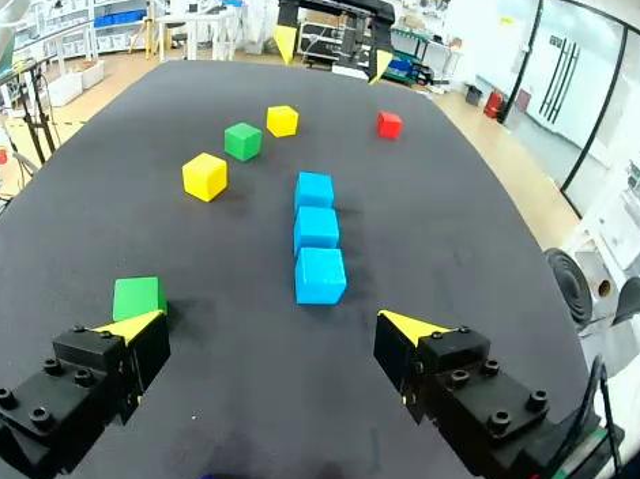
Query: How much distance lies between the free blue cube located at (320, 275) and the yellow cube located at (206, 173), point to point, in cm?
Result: Around 13.5cm, point to point.
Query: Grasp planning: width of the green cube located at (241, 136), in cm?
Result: It measures about 4.3cm.
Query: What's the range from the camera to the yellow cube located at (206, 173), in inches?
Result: Close to 9.7in.
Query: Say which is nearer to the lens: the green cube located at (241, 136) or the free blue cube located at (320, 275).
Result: The free blue cube, I think.
